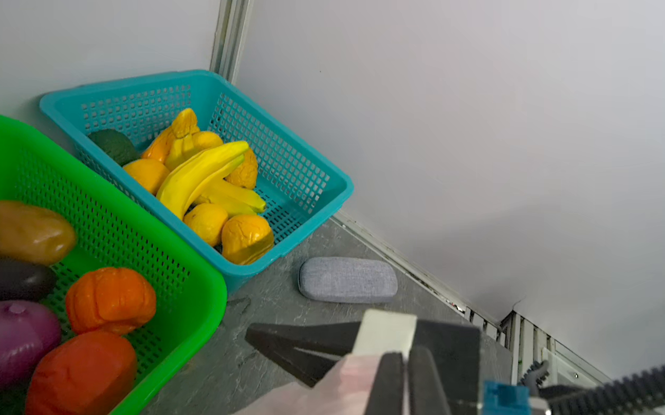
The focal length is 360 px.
Operator: Which sits closer to the camera, the point at column 218, row 271 or the point at column 460, row 123, in this frame?
Robot: the point at column 218, row 271
Operator: Which sits closer to the camera, the point at column 592, row 370 or the point at column 228, row 276, in this frame?
Robot: the point at column 228, row 276
Operator: Which sits closer to the camera, the point at column 147, row 211 or the point at column 286, row 173, in this frame?
Robot: the point at column 147, row 211
